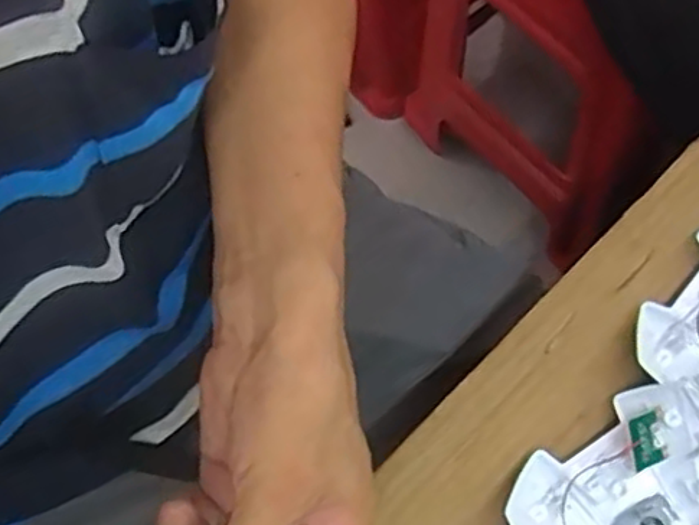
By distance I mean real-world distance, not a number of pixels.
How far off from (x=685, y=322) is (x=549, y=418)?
78mm

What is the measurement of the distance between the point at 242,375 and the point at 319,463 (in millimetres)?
46

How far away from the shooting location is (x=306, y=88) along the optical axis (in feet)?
1.243

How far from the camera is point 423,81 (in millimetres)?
1091

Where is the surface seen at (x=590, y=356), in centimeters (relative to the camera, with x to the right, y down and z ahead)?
(11.4, 4.5, 37.2)

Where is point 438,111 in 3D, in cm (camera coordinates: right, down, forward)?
(12.2, -19.8, 108.9)

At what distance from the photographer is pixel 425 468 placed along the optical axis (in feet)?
1.212

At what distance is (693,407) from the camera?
1.123 ft

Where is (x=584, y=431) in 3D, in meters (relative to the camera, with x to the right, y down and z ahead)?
(0.109, 0.079, 0.363)

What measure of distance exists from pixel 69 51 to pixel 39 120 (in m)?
0.028

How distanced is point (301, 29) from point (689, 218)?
20.5cm

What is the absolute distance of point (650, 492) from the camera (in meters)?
0.351

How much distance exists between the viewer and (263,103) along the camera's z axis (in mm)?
379

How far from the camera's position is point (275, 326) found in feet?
1.055

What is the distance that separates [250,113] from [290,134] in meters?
0.026

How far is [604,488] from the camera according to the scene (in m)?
0.350

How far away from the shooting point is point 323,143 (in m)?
0.368

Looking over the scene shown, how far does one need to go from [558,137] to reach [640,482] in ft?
2.830
